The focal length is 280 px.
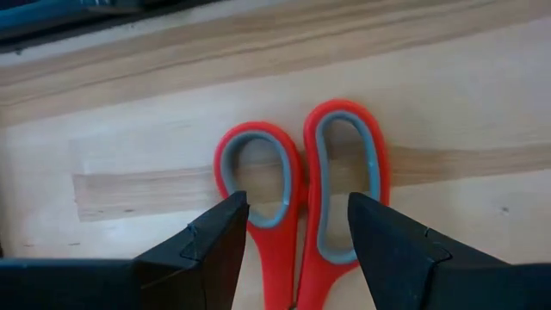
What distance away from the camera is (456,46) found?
114mm

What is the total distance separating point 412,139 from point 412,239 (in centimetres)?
6.3

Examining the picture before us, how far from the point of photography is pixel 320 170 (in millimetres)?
117

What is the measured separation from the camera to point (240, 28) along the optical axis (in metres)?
0.126

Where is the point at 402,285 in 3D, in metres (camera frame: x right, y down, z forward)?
(0.032, 0.033, 0.071)

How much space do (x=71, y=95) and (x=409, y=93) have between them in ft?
0.538

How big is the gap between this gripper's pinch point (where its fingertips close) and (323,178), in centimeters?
1.6

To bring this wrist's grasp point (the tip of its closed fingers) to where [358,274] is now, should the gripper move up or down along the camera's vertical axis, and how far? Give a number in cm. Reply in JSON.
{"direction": "down", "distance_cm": 3.4}

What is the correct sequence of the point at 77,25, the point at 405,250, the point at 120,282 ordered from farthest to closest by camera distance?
the point at 77,25, the point at 405,250, the point at 120,282

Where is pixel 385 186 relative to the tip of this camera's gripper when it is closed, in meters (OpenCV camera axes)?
(0.035, -0.007, 0.006)

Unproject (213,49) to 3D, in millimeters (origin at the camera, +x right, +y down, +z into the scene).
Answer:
(-30, -50, 129)

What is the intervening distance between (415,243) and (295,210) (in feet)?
0.202

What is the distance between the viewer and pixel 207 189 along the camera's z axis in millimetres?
135

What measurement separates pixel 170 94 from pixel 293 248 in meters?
0.093

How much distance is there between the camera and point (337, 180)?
0.123 m

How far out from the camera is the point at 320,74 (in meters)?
0.123

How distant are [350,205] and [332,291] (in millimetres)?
52

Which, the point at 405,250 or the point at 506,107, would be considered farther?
the point at 506,107

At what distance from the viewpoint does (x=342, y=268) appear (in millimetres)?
120

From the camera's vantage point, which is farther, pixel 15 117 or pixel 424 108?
pixel 15 117

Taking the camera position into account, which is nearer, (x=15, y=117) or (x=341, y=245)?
(x=341, y=245)

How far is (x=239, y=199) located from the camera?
9.7 cm

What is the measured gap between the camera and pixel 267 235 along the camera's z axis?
12.5 cm

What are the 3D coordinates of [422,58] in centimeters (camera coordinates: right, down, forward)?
(6.1, -4.2, 11.6)

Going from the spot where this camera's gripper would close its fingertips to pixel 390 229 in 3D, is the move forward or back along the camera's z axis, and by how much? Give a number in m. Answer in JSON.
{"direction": "back", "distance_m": 0.034}

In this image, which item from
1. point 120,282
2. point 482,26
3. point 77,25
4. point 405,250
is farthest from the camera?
point 77,25

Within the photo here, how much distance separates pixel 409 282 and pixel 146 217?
0.122 m
